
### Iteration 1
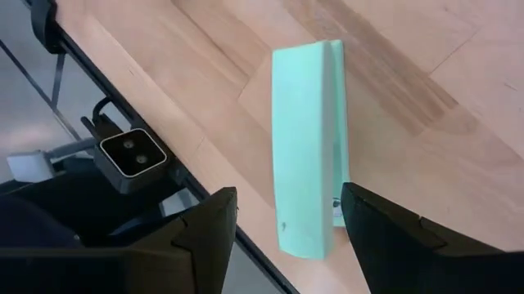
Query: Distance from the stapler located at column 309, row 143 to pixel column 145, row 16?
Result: 18.1 cm.
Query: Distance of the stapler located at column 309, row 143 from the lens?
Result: 13.1 cm.

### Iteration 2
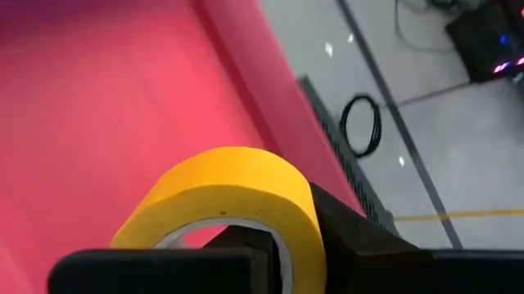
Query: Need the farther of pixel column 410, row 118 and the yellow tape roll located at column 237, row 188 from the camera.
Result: Pixel column 410, row 118.
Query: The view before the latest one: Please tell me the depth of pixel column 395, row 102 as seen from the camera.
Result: 14.6 cm.

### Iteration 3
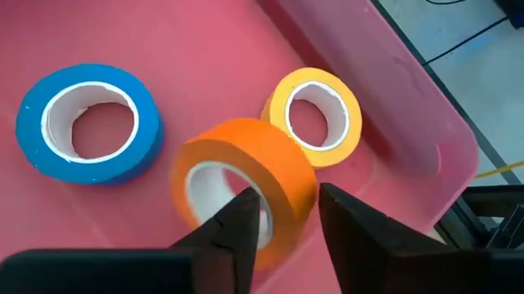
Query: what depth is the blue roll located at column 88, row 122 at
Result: 14.9 cm.
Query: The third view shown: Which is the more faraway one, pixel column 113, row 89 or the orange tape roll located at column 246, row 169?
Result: Pixel column 113, row 89.
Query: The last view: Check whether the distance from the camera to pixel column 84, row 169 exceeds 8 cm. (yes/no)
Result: Yes.
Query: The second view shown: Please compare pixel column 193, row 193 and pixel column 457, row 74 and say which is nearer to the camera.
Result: Pixel column 193, row 193.
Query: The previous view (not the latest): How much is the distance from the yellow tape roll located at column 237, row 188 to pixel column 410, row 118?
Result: 169.4 cm.
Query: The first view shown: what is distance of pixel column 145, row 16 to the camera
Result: 21.6 cm.
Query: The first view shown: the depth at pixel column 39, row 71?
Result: 183.7 cm.
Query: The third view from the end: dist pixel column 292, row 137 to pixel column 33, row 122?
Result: 273.4 cm.
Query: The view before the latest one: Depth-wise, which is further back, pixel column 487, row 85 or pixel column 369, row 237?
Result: Pixel column 487, row 85.
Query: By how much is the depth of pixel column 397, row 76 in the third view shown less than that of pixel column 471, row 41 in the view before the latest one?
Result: 156.1 cm.
